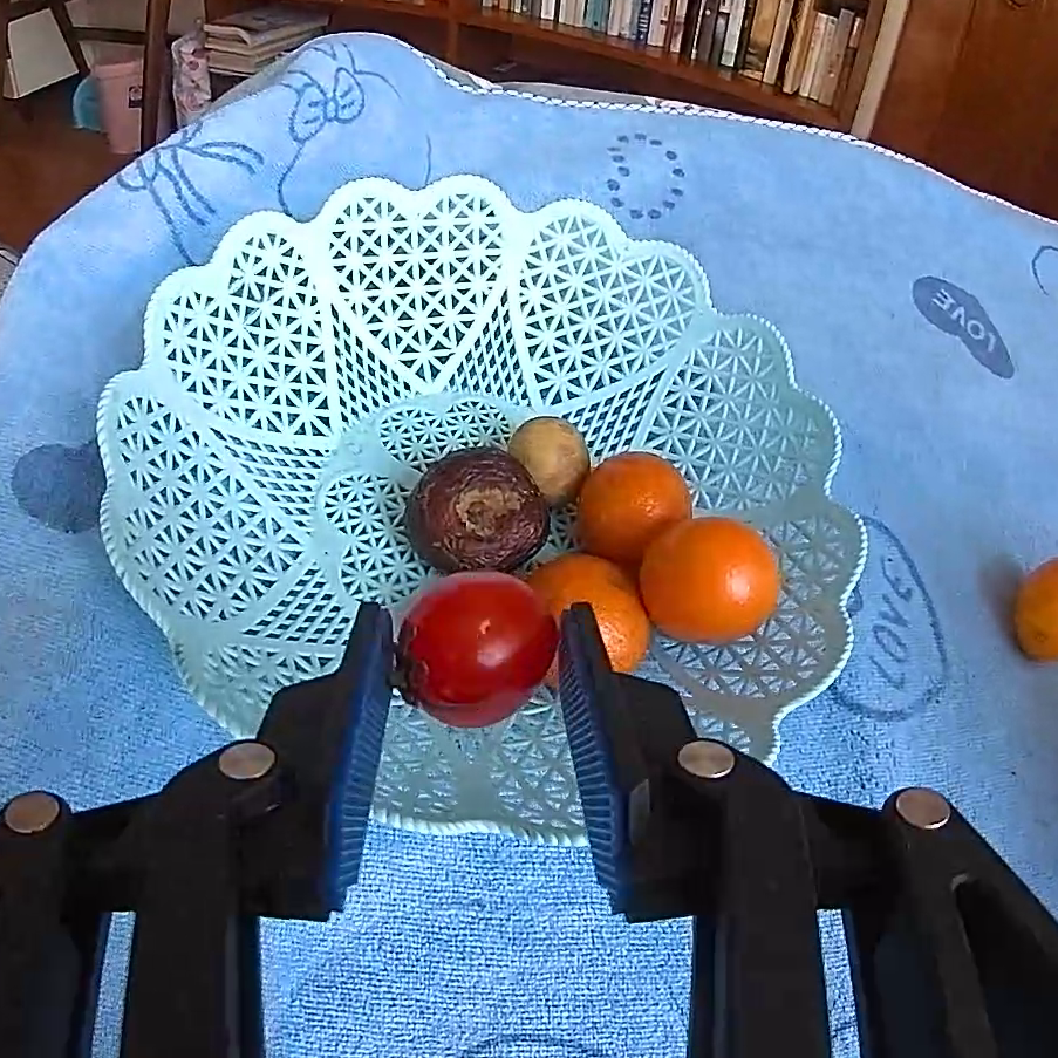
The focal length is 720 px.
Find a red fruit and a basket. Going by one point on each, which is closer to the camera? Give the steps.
Red fruit: pixel (475, 646), depth ~ 11.1 cm
Basket: pixel (244, 382), depth ~ 22.1 cm
Comparison: 11.1 < 22.1
Closer to the camera: red fruit
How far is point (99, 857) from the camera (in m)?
0.063
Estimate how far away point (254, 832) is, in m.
0.069
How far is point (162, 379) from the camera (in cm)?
19.1
